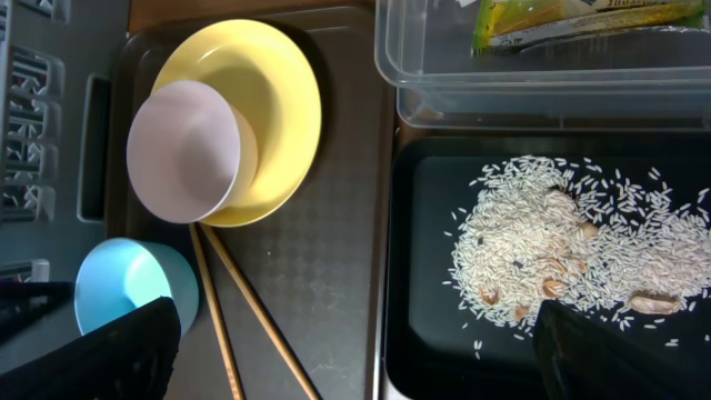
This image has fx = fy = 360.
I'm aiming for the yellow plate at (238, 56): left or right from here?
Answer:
Should be left.
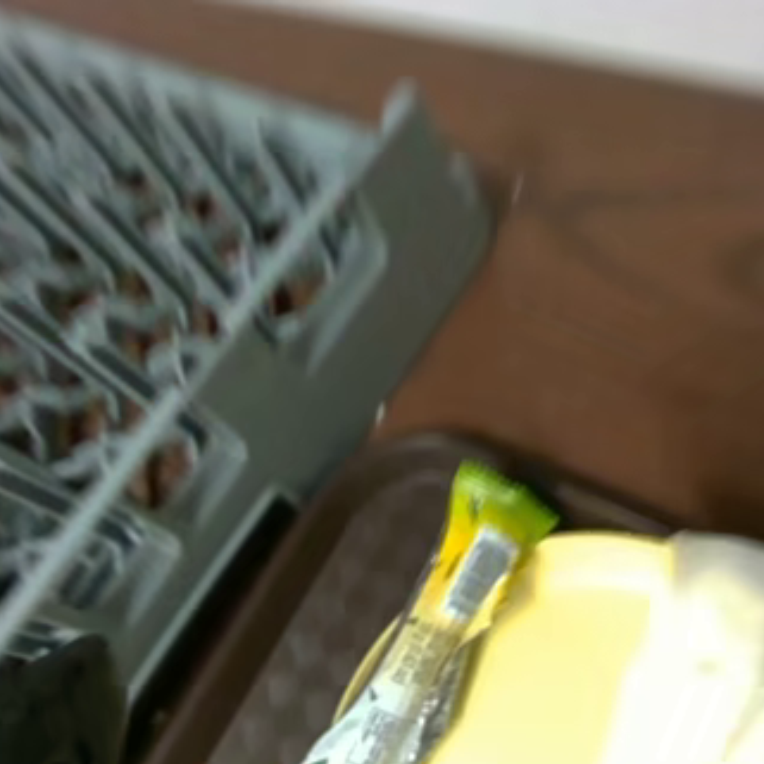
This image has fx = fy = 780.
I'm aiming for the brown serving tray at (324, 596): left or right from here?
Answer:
Should be left.
